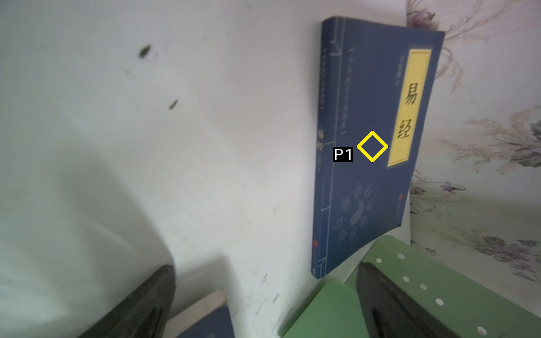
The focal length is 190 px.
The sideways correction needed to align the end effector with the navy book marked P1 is 8.6 centimeters to the right.
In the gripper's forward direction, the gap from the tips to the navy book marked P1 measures 8.3 centimeters.
